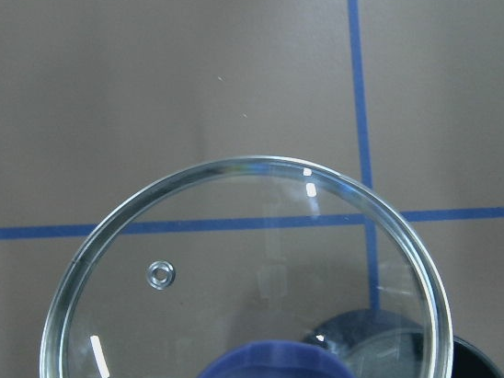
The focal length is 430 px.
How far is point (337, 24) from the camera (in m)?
0.405
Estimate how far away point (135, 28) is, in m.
0.383
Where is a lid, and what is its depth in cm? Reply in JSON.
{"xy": [234, 253], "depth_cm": 38.5}
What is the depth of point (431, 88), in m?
0.413
